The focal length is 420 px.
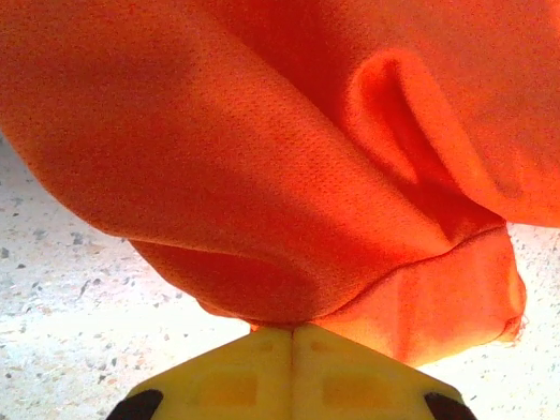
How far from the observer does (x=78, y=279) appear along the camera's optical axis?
0.135 m

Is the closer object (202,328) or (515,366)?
(202,328)

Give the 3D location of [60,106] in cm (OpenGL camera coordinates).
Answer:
(-5.5, 2.6, -10.4)

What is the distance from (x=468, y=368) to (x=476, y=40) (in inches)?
7.09

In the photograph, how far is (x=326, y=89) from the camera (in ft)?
0.426

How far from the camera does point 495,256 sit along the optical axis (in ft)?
0.568

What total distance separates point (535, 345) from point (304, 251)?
23.2cm

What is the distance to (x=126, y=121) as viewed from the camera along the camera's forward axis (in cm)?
10.8

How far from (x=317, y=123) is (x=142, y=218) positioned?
2.15 inches

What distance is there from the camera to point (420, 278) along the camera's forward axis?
6.12 inches

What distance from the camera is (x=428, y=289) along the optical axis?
6.33 inches

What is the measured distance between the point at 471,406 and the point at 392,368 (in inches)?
9.07

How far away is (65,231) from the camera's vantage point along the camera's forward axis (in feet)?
0.424

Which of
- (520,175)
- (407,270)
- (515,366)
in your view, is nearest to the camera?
(407,270)

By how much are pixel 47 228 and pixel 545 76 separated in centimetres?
22.4

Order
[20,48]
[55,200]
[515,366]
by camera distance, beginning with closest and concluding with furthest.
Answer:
[20,48] → [55,200] → [515,366]

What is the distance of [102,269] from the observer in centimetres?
13.7

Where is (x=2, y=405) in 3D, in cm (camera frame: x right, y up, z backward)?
(-8.9, -6.3, -13.6)

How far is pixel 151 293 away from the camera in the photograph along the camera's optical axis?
14.7 cm

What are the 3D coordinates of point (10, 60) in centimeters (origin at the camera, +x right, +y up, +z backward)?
(-6.6, 3.7, -10.1)

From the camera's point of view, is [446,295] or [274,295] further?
[446,295]

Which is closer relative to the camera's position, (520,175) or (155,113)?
(155,113)

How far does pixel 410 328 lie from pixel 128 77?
0.130 m
